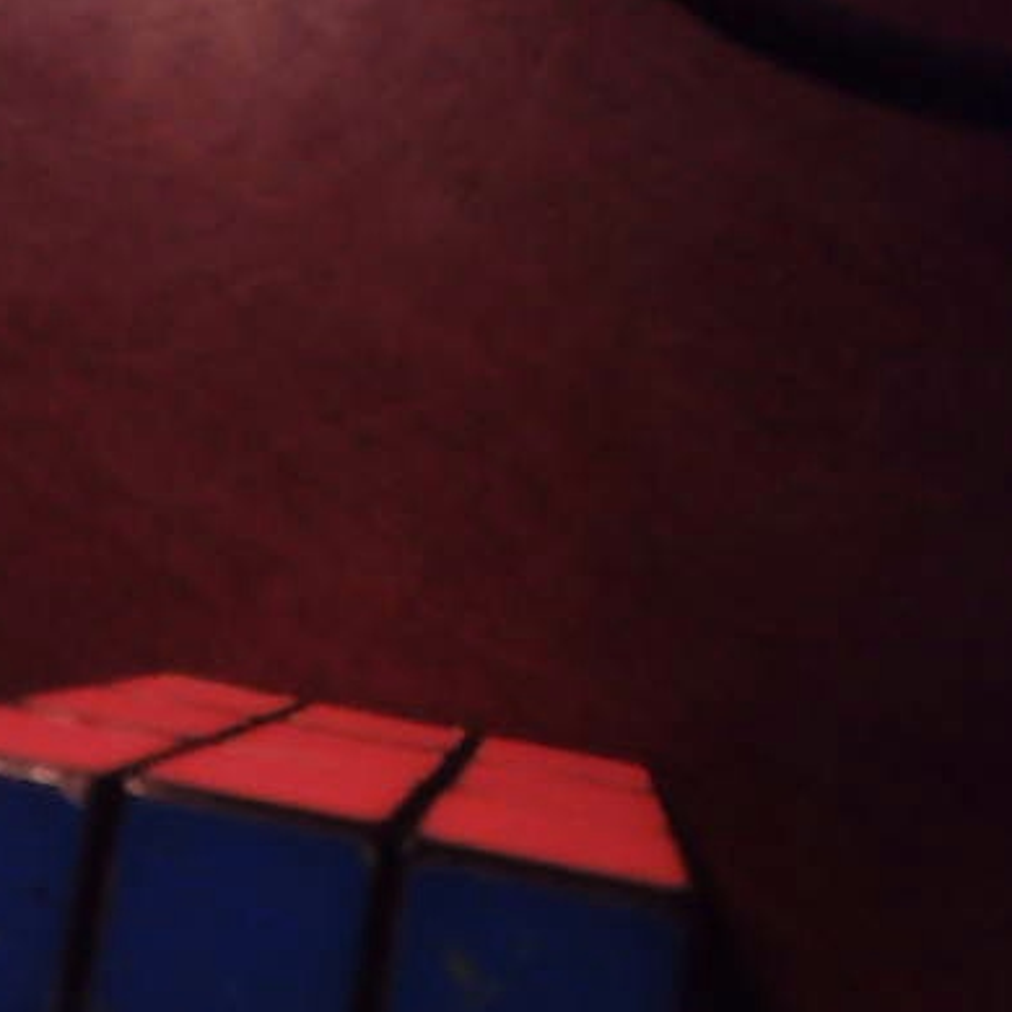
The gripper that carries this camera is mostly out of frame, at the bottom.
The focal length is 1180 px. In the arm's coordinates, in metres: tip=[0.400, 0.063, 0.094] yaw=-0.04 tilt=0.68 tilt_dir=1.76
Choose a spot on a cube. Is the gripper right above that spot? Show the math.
Cube: at (538, 938)
Spot straight below the gripper: (244, 989)
Offset right in the picture ~ 0.025 m
Offset up in the picture ~ 0.010 m
Picture right, in the arm's axes = (cos(yaw), sin(yaw)) = (cos(-0.04), sin(-0.04)) = (0.999, -0.040)
Picture up, in the arm's axes = (-sin(yaw), cos(yaw)) = (0.040, 0.999)
Move = offset right * picture right + offset up * picture up = 0.025 * (0.999, -0.040) + 0.010 * (0.040, 0.999) = (0.025, 0.009) m
Target = tip + move = (0.400, 0.063) + (0.025, 0.009) = (0.425, 0.072) m
Distance to move = sqrt(0.025**2 + 0.009**2) = 0.027 m
Lined up (within 0.02 m)? 0.027 >= 0.02, so no
